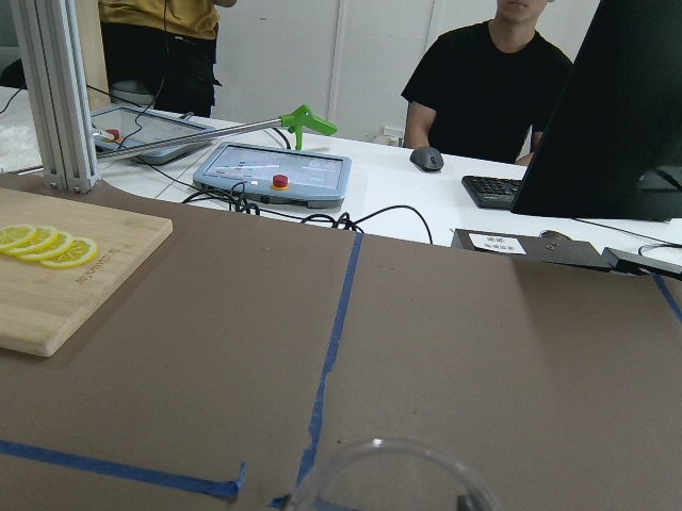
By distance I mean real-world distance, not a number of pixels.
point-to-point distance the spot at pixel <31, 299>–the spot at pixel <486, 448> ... 42.8 cm
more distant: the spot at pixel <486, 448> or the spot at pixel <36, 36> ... the spot at pixel <36, 36>
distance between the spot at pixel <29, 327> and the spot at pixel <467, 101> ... 140.0 cm
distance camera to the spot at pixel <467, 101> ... 153.8 cm
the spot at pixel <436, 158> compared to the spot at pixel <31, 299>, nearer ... the spot at pixel <31, 299>
